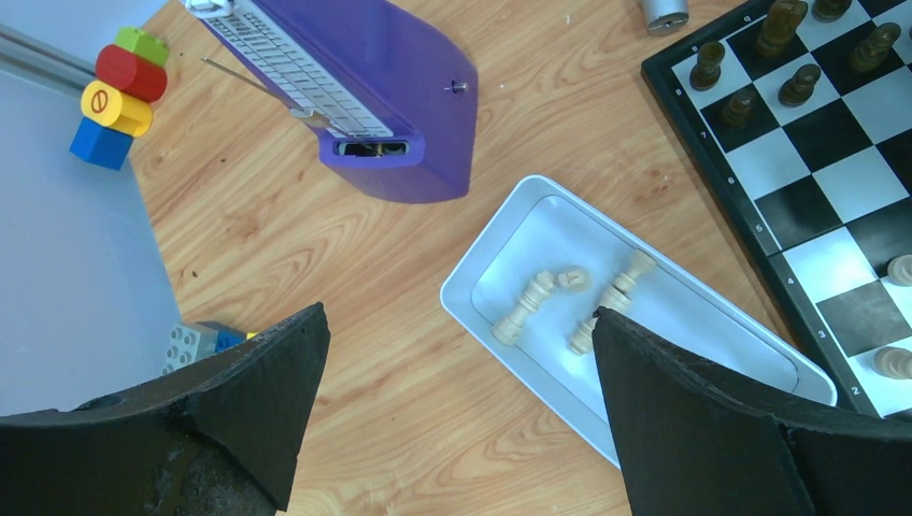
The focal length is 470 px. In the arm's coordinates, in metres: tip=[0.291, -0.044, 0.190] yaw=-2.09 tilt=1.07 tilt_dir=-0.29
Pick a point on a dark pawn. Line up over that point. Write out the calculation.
Dark pawn: at (796, 90)
Spot straight below the gripper: (560, 321)
Error right in the picture: about 0.136 m
Error up in the picture: about 0.125 m
Picture right, in the arm's axes = (cos(yaw), sin(yaw)) = (cos(-2.09), sin(-2.09)) = (-0.496, -0.868)
Picture up, in the arm's axes = (-sin(yaw), cos(yaw)) = (0.868, -0.496)
Move = error right * picture right + error up * picture up = 0.136 * (-0.496, -0.868) + 0.125 * (0.868, -0.496) = (0.041, -0.180) m
New position = tip + move = (0.291, -0.044) + (0.041, -0.180) = (0.332, -0.224) m
Distance to move = sqrt(0.041^2 + (-0.180)^2) = 0.185 m
Already lined up (within 0.02 m)? 0.185 >= 0.02, so no
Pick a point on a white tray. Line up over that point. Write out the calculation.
White tray: at (545, 231)
Spot straight below the gripper: (560, 321)
Error right in the picture: about -0.008 m
Error up in the picture: about 0.061 m
Picture right, in the arm's axes = (cos(yaw), sin(yaw)) = (cos(-2.09), sin(-2.09)) = (-0.496, -0.868)
Picture up, in the arm's axes = (-sin(yaw), cos(yaw)) = (0.868, -0.496)
Move = error right * picture right + error up * picture up = -0.008 * (-0.496, -0.868) + 0.061 * (0.868, -0.496) = (0.057, -0.023) m
New position = tip + move = (0.291, -0.044) + (0.057, -0.023) = (0.348, -0.067) m
Distance to move = sqrt(0.057^2 + (-0.023)^2) = 0.061 m
Already lined up (within 0.02 m)? 0.061 >= 0.02, so no
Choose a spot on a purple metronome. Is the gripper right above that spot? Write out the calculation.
Purple metronome: at (366, 70)
Spot straight below the gripper: (560, 321)
Error right in the picture: about -0.074 m
Error up in the picture: about 0.126 m
Picture right, in the arm's axes = (cos(yaw), sin(yaw)) = (cos(-2.09), sin(-2.09)) = (-0.496, -0.868)
Picture up, in the arm's axes = (-sin(yaw), cos(yaw)) = (0.868, -0.496)
Move = error right * picture right + error up * picture up = -0.074 * (-0.496, -0.868) + 0.126 * (0.868, -0.496) = (0.146, 0.002) m
New position = tip + move = (0.291, -0.044) + (0.146, 0.002) = (0.437, -0.042) m
Distance to move = sqrt(0.146^2 + 0.002^2) = 0.146 m
Lined up (within 0.02 m)? 0.146 >= 0.02, so no
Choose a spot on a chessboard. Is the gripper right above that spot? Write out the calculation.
Chessboard: at (806, 171)
Spot straight below the gripper: (560, 321)
Error right in the picture: about 0.141 m
Error up in the picture: about 0.084 m
Picture right, in the arm's axes = (cos(yaw), sin(yaw)) = (cos(-2.09), sin(-2.09)) = (-0.496, -0.868)
Picture up, in the arm's axes = (-sin(yaw), cos(yaw)) = (0.868, -0.496)
Move = error right * picture right + error up * picture up = 0.141 * (-0.496, -0.868) + 0.084 * (0.868, -0.496) = (0.003, -0.164) m
New position = tip + move = (0.291, -0.044) + (0.003, -0.164) = (0.294, -0.208) m
Distance to move = sqrt(0.003^2 + (-0.164)^2) = 0.164 m
Lined up (within 0.02 m)? 0.164 >= 0.02, so no
